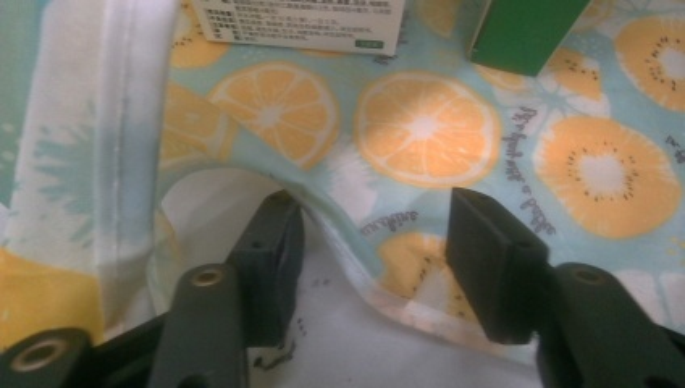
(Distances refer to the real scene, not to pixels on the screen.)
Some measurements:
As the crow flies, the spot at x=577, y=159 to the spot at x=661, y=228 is 32 mm.
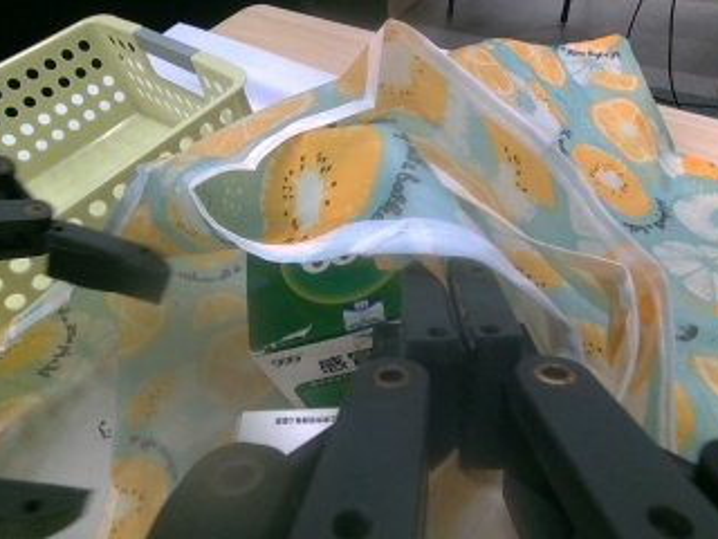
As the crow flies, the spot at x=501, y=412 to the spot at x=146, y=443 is 196 mm.
